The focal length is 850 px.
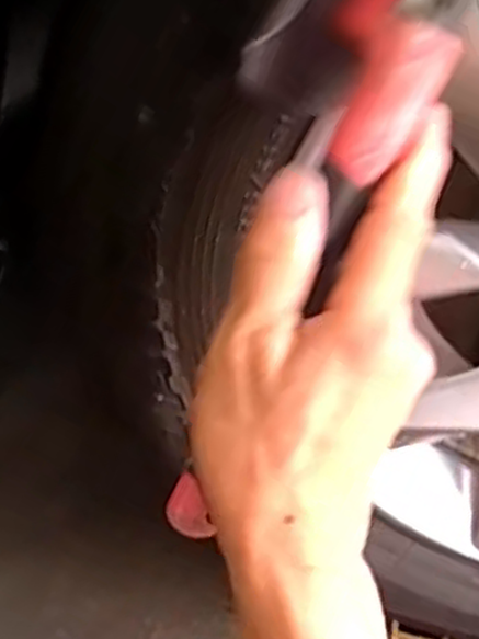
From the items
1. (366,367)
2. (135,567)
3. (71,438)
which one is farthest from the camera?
(71,438)

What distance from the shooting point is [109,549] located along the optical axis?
659 millimetres

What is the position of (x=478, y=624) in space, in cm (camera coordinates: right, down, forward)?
(16.5, 21.0, 59.9)

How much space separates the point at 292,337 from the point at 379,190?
0.058 meters

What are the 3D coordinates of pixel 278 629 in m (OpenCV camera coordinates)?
(0.012, 0.095, 0.265)

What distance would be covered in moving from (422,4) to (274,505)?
0.164 m

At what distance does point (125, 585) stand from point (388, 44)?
487mm

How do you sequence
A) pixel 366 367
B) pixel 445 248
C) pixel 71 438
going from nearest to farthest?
pixel 366 367 → pixel 445 248 → pixel 71 438

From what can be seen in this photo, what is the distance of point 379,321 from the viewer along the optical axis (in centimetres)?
26.8

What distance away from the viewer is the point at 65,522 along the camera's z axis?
0.681 m

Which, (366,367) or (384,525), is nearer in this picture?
(366,367)

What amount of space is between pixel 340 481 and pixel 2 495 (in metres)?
0.497

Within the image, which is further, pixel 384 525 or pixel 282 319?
pixel 384 525

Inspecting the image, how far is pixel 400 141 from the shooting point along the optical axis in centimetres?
28.5

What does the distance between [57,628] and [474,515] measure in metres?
0.313

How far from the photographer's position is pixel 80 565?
657 mm

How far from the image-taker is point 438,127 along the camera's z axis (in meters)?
0.294

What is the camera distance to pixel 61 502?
0.691 metres

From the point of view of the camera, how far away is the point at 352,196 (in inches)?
11.44

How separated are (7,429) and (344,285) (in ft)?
1.773

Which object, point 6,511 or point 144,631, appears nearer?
point 144,631

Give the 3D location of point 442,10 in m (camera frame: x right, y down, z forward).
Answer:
(0.064, -0.098, 0.271)

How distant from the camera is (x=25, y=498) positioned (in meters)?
0.705
